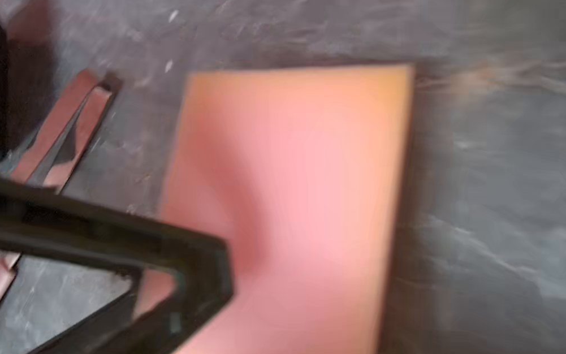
how far away is the spot at (461, 7) from the camera in this shot
=> Approximately 14.1 centimeters.
Range to the spot at (223, 67)?
=> Maybe 18.4 centimeters.
How do the spot at (188, 311) and the spot at (469, 307) compare, which is closer to the camera?
=> Closer: the spot at (188, 311)
I want to know how far the spot at (188, 311) is from the spot at (365, 30).
=> Roughly 12.0 centimeters in a straight line.
depth check: the spot at (365, 30) beyond the spot at (90, 167)?
=> nope
Compute the depth of the spot at (434, 115) in camera coordinates.
=> It's 13.2 centimeters away.
